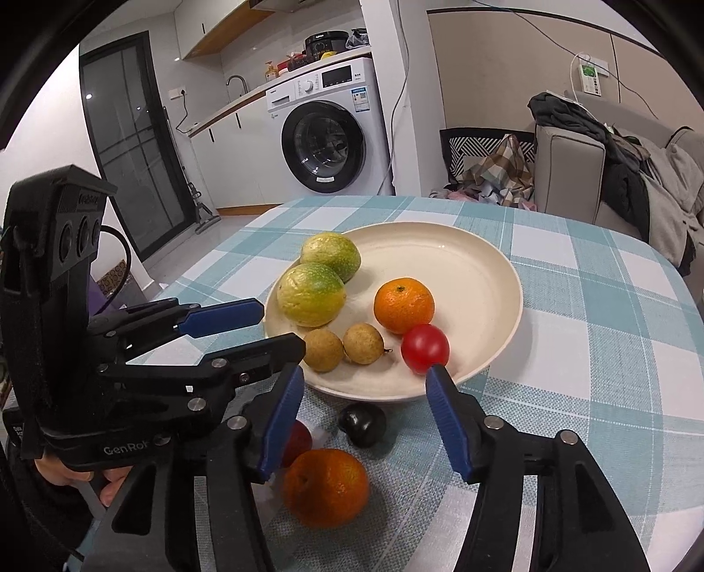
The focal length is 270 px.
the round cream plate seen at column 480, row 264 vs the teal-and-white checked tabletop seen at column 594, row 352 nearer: The teal-and-white checked tabletop.
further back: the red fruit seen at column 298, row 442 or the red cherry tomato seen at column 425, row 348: The red cherry tomato.
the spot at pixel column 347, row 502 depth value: 9.0 centimeters.
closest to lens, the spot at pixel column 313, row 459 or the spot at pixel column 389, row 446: The spot at pixel column 313, row 459.
